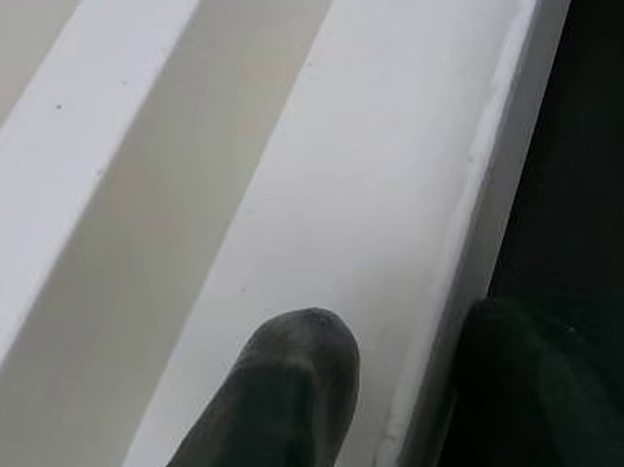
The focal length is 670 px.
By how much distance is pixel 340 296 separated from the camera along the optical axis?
14.5cm

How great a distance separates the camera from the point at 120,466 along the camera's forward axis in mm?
140

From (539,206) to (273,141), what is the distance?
0.234 ft

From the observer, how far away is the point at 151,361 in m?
0.148

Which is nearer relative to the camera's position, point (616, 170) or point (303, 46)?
point (616, 170)

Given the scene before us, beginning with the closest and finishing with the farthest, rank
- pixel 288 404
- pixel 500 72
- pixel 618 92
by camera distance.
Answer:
1. pixel 288 404
2. pixel 500 72
3. pixel 618 92

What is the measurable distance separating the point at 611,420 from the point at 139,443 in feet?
0.352

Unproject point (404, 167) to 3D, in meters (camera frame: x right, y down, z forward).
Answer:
(0.021, -0.015, 0.155)

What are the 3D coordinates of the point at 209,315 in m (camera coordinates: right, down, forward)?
(-0.023, 0.019, 0.153)

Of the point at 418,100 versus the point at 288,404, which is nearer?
the point at 288,404

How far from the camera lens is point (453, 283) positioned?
86 mm

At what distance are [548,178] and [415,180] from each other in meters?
0.030

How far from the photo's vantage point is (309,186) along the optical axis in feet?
0.536

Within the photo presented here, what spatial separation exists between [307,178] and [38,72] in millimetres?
108

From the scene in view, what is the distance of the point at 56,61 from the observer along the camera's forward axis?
218 mm

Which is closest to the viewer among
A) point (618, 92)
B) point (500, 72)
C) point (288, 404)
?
point (288, 404)

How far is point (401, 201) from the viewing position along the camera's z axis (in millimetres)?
150

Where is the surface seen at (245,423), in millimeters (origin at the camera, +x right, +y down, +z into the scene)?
(-6, 19, 65)

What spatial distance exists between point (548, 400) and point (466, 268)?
1.04 inches

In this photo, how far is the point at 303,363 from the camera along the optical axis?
0.245 ft

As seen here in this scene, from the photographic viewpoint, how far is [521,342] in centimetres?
7.8

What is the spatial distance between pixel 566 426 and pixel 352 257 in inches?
3.47

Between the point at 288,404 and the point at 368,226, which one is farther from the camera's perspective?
the point at 368,226
